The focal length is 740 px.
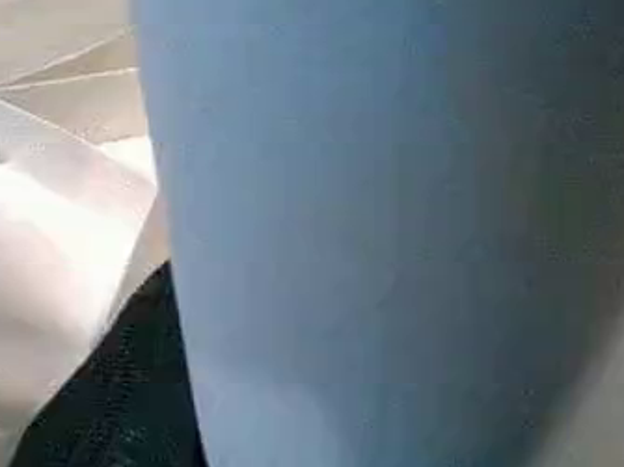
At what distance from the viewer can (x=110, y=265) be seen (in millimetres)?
248

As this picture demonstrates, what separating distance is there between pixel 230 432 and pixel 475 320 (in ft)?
0.089

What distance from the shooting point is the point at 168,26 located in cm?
4.9

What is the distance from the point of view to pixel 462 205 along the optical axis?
0.153 feet

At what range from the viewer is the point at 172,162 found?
5.6cm

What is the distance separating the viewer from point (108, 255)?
25.0 centimetres

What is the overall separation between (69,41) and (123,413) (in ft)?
1.151

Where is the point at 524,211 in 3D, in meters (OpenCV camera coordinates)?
(0.014, -0.001, 0.047)

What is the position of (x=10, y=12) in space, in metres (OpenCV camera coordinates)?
(-0.161, -0.119, 0.388)

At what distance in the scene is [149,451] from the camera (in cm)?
6.9

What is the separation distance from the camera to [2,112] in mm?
289

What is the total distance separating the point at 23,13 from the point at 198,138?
0.385 metres

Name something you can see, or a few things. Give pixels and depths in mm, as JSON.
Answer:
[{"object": "leg", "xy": [438, 131], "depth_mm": 44}]

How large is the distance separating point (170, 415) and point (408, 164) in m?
0.040

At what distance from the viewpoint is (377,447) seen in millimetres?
59

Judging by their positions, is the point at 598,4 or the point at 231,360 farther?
the point at 231,360
